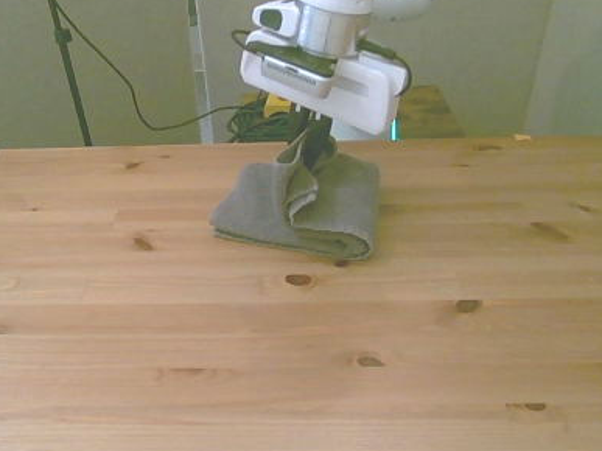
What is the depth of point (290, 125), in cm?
75.9
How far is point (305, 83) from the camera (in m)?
0.72
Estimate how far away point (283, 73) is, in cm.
72.8
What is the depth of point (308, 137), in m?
0.75
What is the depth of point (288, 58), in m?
0.72
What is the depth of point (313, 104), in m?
0.72
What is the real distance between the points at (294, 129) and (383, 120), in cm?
12.2
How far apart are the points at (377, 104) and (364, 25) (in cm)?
8.7
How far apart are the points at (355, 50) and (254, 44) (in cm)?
12.7
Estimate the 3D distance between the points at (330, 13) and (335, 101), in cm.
10.5
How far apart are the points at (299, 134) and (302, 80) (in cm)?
7.2
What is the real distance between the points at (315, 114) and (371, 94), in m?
0.08
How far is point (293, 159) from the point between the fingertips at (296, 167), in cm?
1.9
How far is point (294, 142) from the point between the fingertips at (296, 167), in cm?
4.1
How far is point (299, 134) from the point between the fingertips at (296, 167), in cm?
5.3
